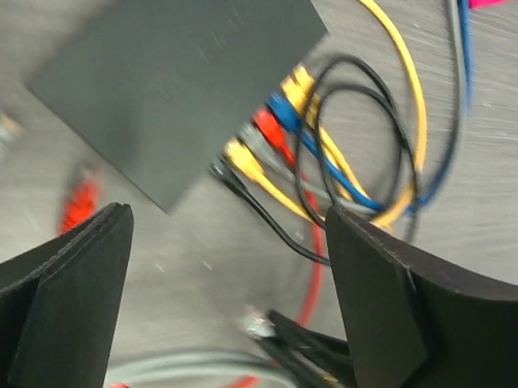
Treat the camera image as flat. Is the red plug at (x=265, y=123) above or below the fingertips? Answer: above
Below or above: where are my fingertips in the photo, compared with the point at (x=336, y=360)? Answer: above
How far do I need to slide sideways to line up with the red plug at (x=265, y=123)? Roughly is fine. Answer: 0.02 metres to the right
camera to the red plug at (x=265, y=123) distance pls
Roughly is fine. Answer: 0.26 metres
